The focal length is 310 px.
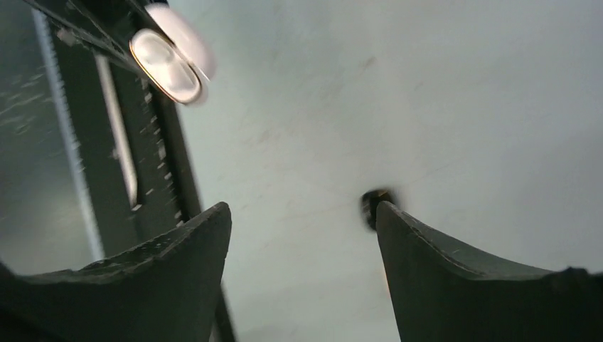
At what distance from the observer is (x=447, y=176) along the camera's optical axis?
15.70 inches

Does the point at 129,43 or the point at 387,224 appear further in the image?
the point at 129,43

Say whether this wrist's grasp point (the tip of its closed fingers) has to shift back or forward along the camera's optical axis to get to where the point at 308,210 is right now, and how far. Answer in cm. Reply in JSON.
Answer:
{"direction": "forward", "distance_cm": 25.8}

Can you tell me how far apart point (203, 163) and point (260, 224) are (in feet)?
0.369

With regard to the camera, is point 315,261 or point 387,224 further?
point 315,261

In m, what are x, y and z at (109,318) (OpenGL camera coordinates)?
(-0.038, -0.029, -0.059)

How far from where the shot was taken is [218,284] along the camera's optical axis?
126mm

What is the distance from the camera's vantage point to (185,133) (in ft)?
1.368

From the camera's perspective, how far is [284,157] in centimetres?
41.0

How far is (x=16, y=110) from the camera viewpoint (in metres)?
0.425

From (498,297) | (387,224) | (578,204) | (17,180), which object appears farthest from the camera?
(17,180)

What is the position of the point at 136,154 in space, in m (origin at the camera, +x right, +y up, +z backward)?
(-0.230, 0.024, -0.418)

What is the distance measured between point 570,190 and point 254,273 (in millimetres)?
427

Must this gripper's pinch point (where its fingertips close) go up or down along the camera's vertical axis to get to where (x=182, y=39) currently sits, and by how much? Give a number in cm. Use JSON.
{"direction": "up", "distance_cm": 9.4}

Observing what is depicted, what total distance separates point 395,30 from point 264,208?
0.958 ft

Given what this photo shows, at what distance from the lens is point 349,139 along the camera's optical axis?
405 mm

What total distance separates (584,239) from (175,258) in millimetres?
503

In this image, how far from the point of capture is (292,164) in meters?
0.409

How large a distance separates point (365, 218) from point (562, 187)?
0.847ft

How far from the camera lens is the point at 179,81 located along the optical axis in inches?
7.41

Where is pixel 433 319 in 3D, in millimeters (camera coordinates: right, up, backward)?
(36, -41, -84)

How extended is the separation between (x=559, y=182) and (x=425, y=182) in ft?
0.566

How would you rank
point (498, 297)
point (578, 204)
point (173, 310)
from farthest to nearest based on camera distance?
point (578, 204)
point (173, 310)
point (498, 297)

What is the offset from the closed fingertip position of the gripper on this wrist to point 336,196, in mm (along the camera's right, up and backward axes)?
(44, -15, -256)

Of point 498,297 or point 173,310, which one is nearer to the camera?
point 498,297

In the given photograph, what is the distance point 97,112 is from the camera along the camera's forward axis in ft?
1.375

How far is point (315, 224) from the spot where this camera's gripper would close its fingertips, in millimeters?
263
